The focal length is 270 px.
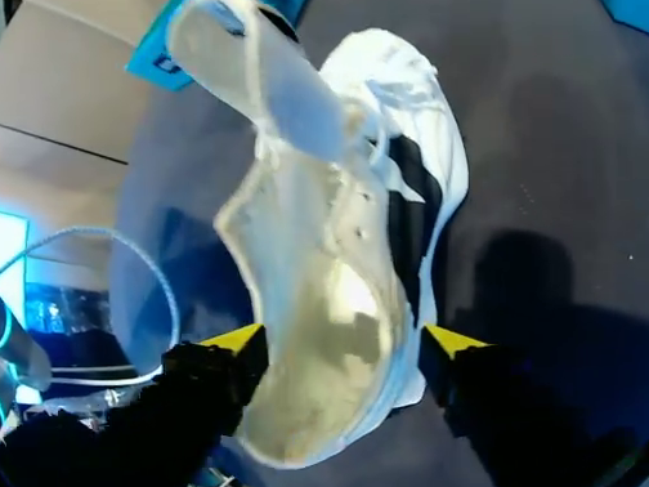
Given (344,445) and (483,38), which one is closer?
(344,445)

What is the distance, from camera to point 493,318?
151 mm

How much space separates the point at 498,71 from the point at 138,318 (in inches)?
26.69

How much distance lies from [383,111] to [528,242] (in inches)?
4.94

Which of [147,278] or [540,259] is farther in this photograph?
[147,278]

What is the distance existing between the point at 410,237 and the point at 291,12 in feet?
1.180

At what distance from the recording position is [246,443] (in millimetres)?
94

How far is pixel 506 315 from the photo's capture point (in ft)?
0.478

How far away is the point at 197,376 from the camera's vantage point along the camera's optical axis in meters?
0.065

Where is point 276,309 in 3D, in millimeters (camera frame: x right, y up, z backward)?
(-26, -35, -139)

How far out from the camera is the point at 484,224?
15.9cm

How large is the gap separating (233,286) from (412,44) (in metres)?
0.308

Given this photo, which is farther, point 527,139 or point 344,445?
point 527,139

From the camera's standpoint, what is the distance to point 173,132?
43.4cm

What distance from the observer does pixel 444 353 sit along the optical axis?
0.080 metres

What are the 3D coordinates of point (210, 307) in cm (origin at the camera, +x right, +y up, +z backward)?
(-13.9, -7.9, -30.5)

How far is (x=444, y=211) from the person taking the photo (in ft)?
0.506

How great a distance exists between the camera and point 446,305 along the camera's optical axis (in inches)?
6.67

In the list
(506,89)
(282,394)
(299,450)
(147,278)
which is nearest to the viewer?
(299,450)

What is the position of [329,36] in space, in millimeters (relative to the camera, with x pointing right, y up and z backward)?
(1, 238, -248)

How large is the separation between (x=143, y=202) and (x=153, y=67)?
27.9 centimetres

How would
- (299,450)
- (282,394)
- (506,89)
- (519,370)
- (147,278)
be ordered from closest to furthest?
(519,370) → (299,450) → (282,394) → (506,89) → (147,278)

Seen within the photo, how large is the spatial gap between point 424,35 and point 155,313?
1.803ft
